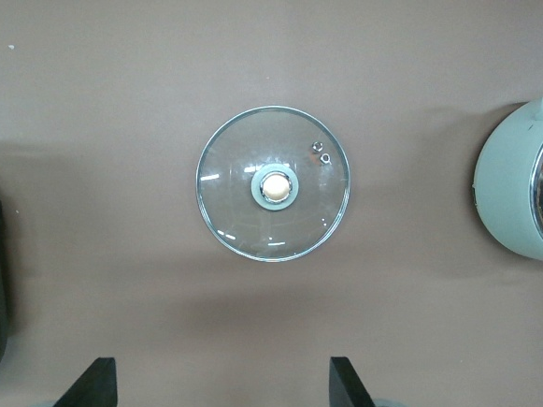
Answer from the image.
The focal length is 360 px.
Question: Find how much the lid located at column 274, row 172 is above or below the end effector axis, per the wrist camera.
A: 4.3 inches up
B: 4.3 inches down
Answer: A

Question: Work out how far left or right the lid located at column 274, row 172 is from the claw.
A: 1.9 inches to the right
B: 1.9 inches to the left
Answer: A

Question: Would moving the gripper 30 inches in its pointing direction leave it still before the lid located at column 274, row 172?
A: No
B: Yes
Answer: A

